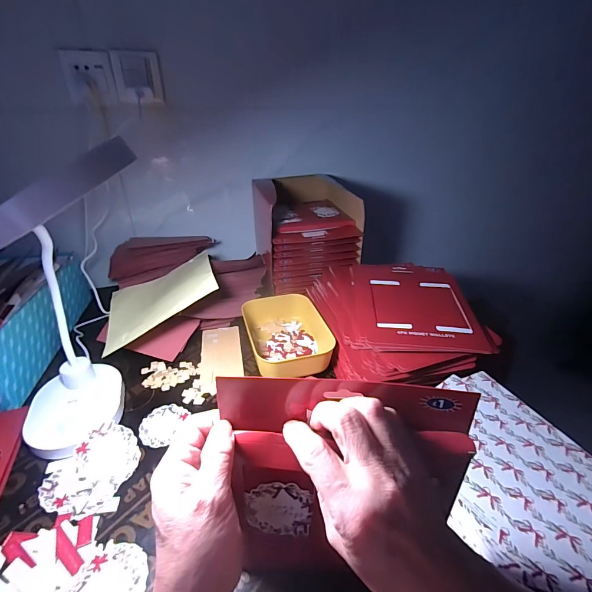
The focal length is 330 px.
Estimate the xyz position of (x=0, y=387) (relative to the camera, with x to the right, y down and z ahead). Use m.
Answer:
(-0.418, 0.130, 0.466)

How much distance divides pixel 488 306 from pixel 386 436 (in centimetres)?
154.2

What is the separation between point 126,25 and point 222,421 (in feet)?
2.482

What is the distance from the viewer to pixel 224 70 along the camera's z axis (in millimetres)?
740

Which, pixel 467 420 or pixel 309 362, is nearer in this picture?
pixel 467 420

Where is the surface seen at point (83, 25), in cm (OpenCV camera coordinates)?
(-39.2, -50.0, 60.6)

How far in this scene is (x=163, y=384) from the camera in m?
0.544

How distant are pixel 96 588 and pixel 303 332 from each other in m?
0.453

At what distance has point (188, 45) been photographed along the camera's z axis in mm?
681

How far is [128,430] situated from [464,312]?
56.2cm

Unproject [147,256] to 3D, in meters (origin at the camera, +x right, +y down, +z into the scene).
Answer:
(-0.334, -0.088, 0.738)

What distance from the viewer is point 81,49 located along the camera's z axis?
619 millimetres

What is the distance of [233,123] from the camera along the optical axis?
0.800m

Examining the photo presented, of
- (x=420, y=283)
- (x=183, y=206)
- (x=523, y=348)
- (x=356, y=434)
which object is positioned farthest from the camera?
(x=523, y=348)

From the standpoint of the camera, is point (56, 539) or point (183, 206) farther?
point (183, 206)

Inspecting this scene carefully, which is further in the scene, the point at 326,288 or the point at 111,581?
the point at 326,288

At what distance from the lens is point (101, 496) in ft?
1.274

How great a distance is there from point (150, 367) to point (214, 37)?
69.2cm

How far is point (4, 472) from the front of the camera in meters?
0.401

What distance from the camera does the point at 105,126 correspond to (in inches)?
27.02

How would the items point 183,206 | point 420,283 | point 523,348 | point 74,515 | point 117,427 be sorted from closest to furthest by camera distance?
point 74,515
point 117,427
point 420,283
point 183,206
point 523,348

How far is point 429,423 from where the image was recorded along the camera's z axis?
24.5cm

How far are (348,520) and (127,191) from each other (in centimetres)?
78.8
